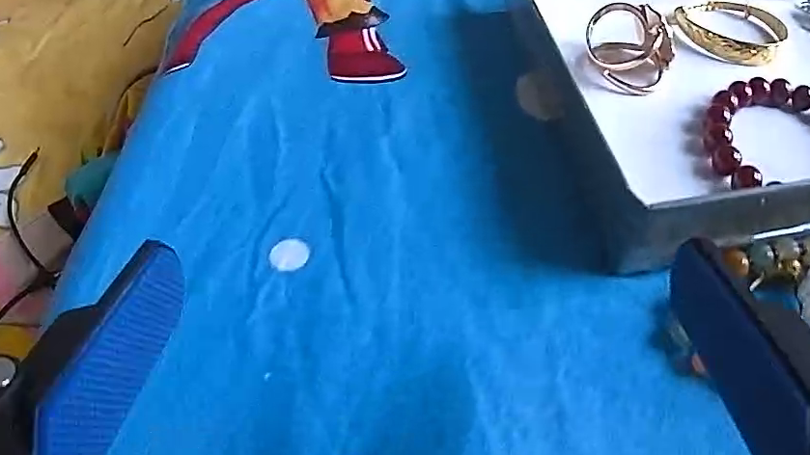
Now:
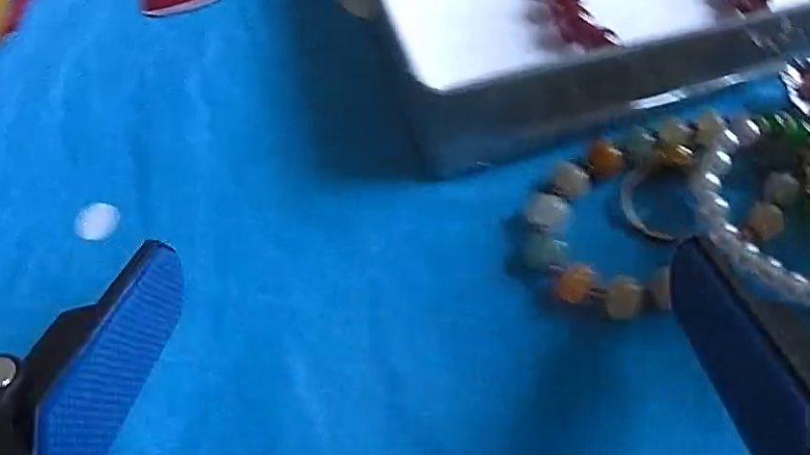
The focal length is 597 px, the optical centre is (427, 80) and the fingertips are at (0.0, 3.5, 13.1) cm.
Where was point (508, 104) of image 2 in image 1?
[677, 222]
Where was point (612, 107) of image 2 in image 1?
[752, 234]
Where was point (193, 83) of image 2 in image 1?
[383, 148]
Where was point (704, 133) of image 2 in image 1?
out of view
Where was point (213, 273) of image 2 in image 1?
[408, 316]
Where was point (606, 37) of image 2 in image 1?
[751, 173]
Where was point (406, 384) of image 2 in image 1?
[571, 423]
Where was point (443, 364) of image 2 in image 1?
[602, 411]
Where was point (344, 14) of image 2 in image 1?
[522, 114]
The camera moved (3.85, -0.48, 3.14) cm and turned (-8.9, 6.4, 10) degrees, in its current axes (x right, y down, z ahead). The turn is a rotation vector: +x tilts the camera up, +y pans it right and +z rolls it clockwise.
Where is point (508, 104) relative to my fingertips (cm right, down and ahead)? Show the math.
In image 1: (677, 222)
Lens distortion: too large to triangulate
Depth ~ 13.6 cm
Right of the camera = (x - centre x) * depth / focal length = (508 - 427) * 13.6 / 597 = 1.8 cm
Down from the camera = (y - centre y) * depth / focal length = (104 - 80) * 13.6 / 597 = 0.5 cm
From the fingertips = (right, down, depth) - fingertips = (1.8, 0.5, 13.6) - (0.0, 3.5, 13.1) = (1.8, -3.0, 0.5) cm
Would the fingertips close on that exact spot? no
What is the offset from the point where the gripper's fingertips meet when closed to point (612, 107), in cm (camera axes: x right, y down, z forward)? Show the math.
In image 1: (752, 234)
Lens distortion: too large to triangulate
Depth ~ 14.8 cm
Right of the camera = (x - centre x) * depth / focal length = (612 - 427) * 14.8 / 597 = 4.6 cm
Down from the camera = (y - centre y) * depth / focal length = (107 - 80) * 14.8 / 597 = 0.7 cm
From the fingertips = (right, down, depth) - fingertips = (4.6, 0.7, 14.8) - (0.0, 3.5, 13.1) = (4.6, -2.8, 1.7) cm
Would the fingertips close on that exact spot? no
